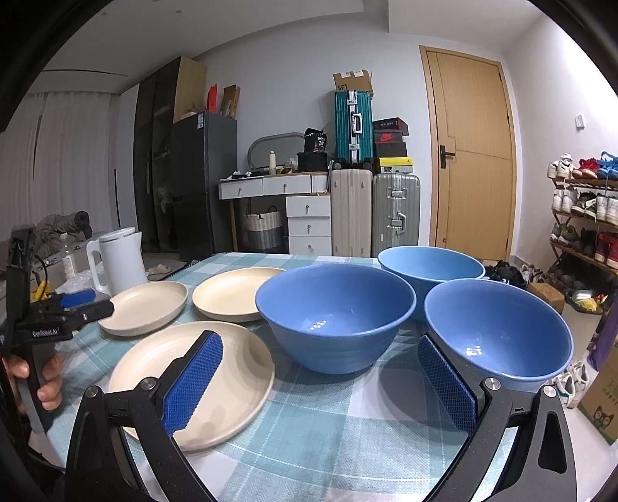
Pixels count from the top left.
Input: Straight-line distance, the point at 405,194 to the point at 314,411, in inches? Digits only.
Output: 71.9
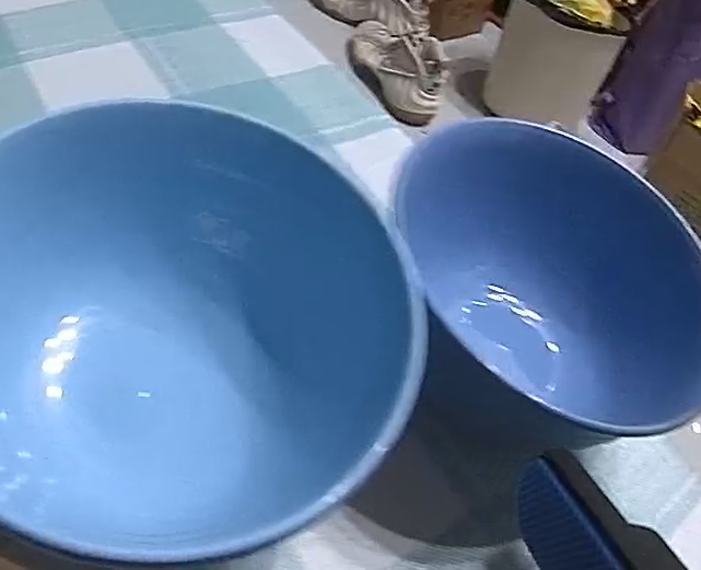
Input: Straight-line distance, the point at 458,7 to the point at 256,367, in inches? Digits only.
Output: 64.3
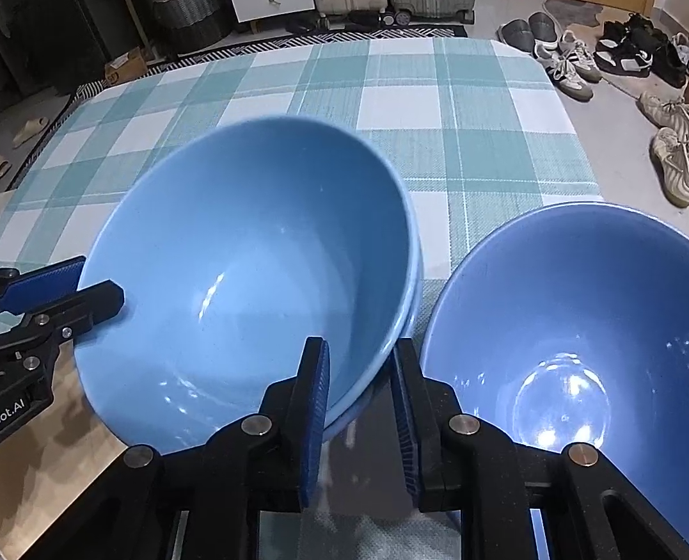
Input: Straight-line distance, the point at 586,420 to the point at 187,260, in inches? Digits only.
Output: 10.4
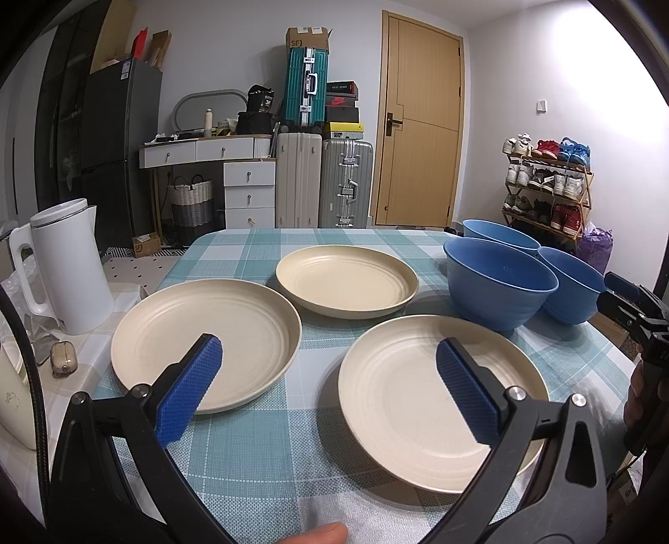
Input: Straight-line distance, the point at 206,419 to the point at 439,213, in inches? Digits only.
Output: 125.1
